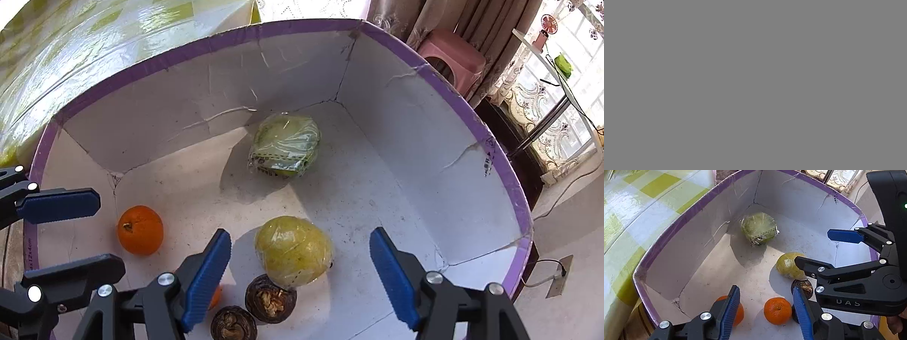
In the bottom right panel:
Input: Estimate, in the real 3D scene, the distance from the wrapped green fruit seen at (x=758, y=228) to the orange seen at (x=778, y=310). I need it in centimetres. Roughly is fine. Answer in a sentence.
Output: That's roughly 14 cm.
Input: will need to grip the orange seen at (x=778, y=310), how wide is it
I need it in centimetres. Roughly is fine. Tell me briefly.
Output: Looks like 4 cm.
Input: Tell which is farther away: the orange seen at (x=778, y=310) or the wrapped green fruit seen at (x=758, y=228). Answer in a sentence.
Output: The wrapped green fruit is farther.
